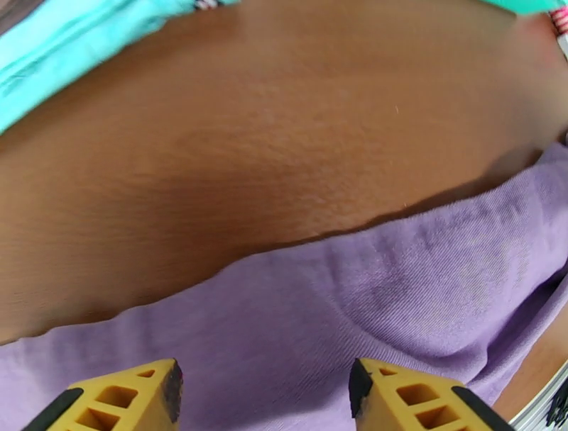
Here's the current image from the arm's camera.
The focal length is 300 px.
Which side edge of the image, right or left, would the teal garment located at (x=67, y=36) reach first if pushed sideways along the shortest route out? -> left
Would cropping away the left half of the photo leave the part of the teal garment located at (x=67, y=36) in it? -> no
